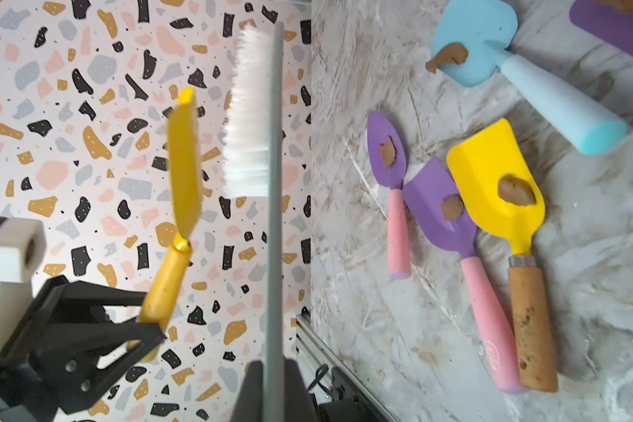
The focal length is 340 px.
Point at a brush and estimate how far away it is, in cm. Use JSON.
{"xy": [241, 139], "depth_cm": 11.8}
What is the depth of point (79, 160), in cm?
70.8
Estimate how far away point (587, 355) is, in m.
0.23
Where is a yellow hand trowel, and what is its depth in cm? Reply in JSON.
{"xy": [485, 157], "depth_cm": 29.6}
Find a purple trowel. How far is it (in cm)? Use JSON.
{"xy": [382, 134], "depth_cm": 45.6}
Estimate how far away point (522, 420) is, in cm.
27.7
